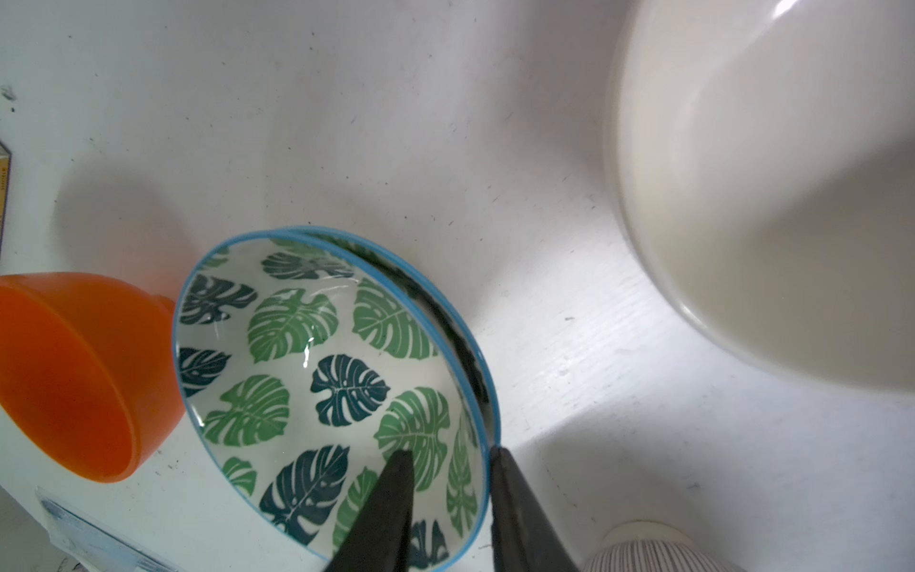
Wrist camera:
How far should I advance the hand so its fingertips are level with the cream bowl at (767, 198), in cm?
4.1cm
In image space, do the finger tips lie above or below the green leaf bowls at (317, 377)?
Below
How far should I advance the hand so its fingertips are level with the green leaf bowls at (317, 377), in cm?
5.6cm
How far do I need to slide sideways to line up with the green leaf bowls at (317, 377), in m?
Left: 0.065m
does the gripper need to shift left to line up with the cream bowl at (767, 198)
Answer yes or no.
No
